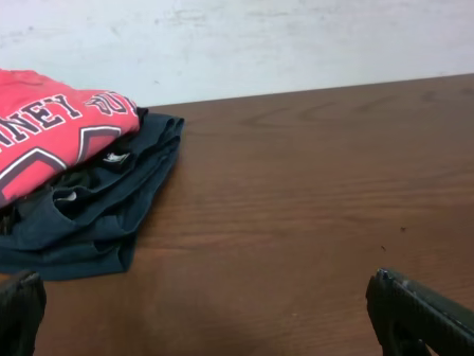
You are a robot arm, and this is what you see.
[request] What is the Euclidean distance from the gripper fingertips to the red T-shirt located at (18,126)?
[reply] It's 26.7 cm.
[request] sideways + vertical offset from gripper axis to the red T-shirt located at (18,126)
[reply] You'd move 16.4 cm to the left and 2.8 cm down.
